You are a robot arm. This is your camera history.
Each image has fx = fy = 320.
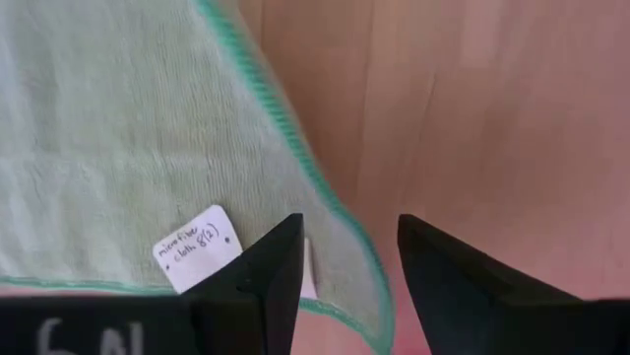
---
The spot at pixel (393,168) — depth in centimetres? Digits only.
13.4
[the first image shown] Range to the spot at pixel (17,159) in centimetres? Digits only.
19.1
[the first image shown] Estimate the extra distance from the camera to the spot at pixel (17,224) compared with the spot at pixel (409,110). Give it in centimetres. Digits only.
7.3
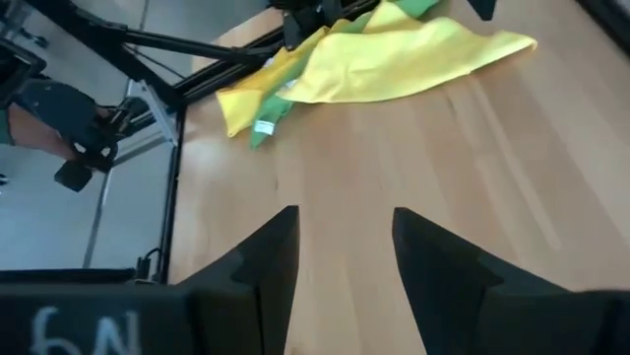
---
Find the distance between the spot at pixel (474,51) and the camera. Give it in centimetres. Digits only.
45.0
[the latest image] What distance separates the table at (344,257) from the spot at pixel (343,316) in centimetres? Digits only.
7.2
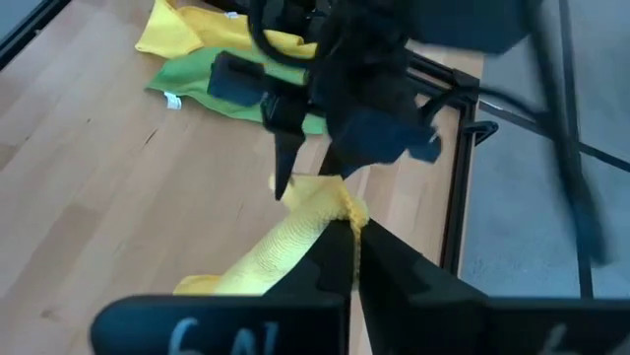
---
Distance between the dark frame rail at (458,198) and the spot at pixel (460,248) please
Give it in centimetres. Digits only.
8.6
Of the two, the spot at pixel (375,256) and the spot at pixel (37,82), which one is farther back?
spot at pixel (37,82)
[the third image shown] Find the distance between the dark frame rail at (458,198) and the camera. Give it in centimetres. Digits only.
54.0
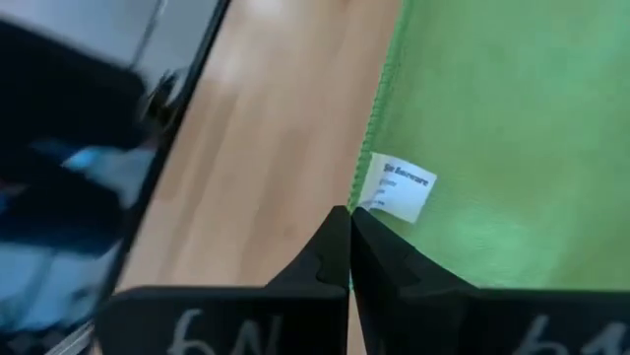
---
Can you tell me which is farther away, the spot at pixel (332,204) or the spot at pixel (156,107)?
spot at pixel (156,107)
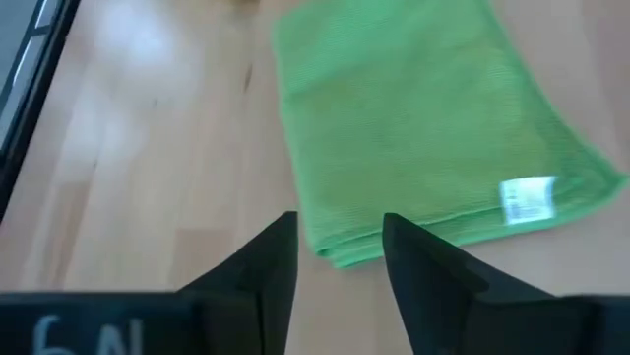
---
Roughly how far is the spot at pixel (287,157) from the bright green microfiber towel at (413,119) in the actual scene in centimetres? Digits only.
9.1
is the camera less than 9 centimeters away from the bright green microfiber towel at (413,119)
nope
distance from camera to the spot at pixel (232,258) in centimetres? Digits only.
7.3
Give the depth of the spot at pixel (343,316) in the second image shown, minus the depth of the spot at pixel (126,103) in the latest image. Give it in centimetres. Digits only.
9.8
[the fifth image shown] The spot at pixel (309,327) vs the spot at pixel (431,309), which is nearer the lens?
spot at pixel (431,309)
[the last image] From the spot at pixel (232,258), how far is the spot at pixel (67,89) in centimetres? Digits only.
36.3
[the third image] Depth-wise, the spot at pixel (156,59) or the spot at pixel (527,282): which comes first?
spot at pixel (156,59)
